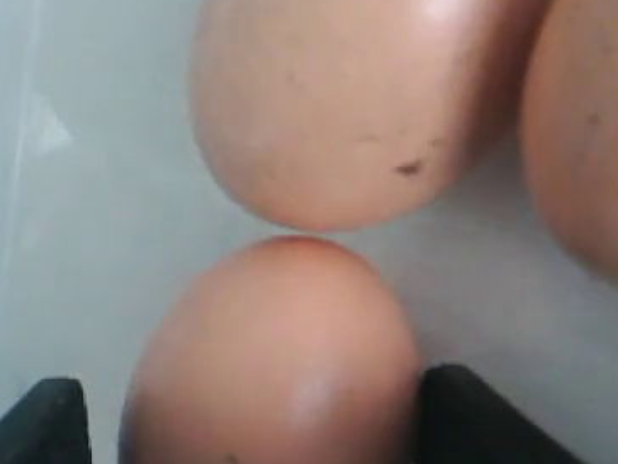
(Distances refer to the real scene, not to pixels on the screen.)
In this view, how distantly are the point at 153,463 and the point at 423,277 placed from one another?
50mm

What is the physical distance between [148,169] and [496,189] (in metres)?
0.078

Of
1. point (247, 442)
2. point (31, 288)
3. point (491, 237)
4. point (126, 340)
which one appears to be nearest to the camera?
point (247, 442)

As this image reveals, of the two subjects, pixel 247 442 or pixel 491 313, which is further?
pixel 491 313

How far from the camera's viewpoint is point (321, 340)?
103 millimetres

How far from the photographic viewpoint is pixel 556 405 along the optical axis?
0.388 ft

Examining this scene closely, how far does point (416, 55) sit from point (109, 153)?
110 millimetres

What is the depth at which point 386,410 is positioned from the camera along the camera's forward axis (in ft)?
0.347

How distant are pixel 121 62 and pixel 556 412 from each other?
0.365 ft

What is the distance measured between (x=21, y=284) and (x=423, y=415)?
12.4 cm

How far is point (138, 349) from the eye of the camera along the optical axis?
0.577ft

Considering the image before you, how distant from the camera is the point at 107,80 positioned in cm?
17.9

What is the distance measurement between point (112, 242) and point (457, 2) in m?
0.115

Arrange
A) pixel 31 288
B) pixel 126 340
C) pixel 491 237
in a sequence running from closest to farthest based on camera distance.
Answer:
pixel 491 237 → pixel 126 340 → pixel 31 288

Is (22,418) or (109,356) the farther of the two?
(109,356)

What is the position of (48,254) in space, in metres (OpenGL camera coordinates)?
(-0.062, -0.005, -0.196)

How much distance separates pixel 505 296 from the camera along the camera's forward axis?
12.2 centimetres

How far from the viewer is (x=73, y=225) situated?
7.45 inches

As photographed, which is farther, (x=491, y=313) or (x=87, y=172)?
(x=87, y=172)

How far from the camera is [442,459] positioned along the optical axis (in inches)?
4.33

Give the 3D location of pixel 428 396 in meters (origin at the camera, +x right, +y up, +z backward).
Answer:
(0.016, -0.022, -0.114)

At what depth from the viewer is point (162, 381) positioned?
10.6cm

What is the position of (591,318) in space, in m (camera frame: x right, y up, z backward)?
(0.037, -0.011, -0.115)
